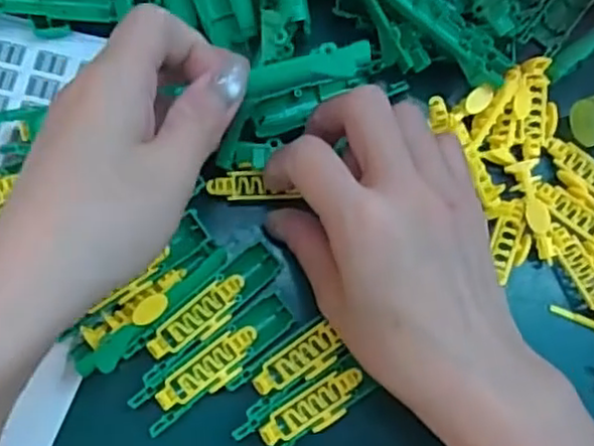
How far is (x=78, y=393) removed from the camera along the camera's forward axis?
297mm

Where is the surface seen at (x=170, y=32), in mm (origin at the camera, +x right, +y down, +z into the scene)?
(-46, -70, 255)

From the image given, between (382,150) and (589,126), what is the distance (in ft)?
0.416

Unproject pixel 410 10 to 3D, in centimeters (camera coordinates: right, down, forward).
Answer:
(5.2, -9.7, 32.1)

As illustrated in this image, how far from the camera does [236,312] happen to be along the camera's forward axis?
30.2 centimetres

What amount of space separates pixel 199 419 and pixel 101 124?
0.136m

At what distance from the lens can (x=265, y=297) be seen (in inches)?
12.08

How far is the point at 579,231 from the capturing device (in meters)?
0.329

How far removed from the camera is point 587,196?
1.091 feet

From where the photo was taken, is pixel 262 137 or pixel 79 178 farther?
pixel 262 137

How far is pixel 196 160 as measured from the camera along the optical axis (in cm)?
24.3

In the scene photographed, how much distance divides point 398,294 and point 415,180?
45 mm

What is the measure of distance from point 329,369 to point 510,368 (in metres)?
0.078

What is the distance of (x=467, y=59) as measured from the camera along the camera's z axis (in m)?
0.321

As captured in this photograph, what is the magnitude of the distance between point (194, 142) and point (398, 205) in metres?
0.077

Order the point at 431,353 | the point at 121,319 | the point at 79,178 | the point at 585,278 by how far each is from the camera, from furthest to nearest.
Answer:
1. the point at 585,278
2. the point at 121,319
3. the point at 431,353
4. the point at 79,178

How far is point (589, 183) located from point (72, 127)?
239mm

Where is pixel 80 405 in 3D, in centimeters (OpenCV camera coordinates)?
(-9.3, 7.8, 29.6)

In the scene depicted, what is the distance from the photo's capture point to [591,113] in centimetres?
33.2

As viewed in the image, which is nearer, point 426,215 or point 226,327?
point 426,215

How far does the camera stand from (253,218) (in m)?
0.320

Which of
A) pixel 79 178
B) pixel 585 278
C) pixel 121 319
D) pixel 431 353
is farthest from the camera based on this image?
pixel 585 278

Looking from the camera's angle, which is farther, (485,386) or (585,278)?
(585,278)
